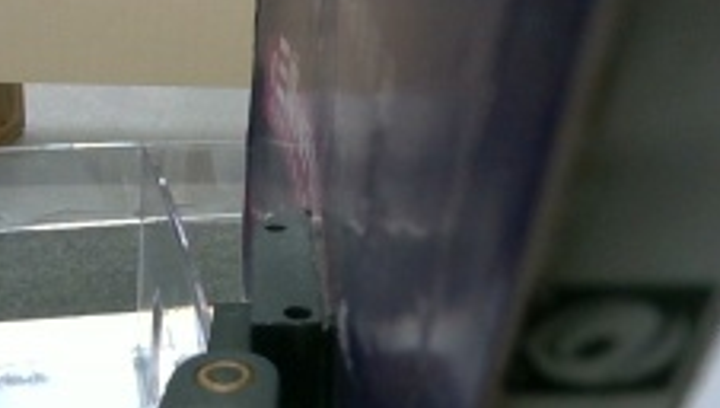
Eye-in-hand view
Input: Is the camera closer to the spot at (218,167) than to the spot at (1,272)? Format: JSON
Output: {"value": true}
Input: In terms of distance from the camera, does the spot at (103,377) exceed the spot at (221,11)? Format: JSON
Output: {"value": false}
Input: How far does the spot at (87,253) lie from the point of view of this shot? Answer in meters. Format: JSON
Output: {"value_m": 1.46}
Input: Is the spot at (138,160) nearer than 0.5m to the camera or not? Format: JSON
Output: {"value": true}
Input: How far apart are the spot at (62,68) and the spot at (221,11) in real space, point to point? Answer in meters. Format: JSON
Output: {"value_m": 0.36}
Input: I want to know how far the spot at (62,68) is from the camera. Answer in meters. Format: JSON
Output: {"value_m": 1.39}
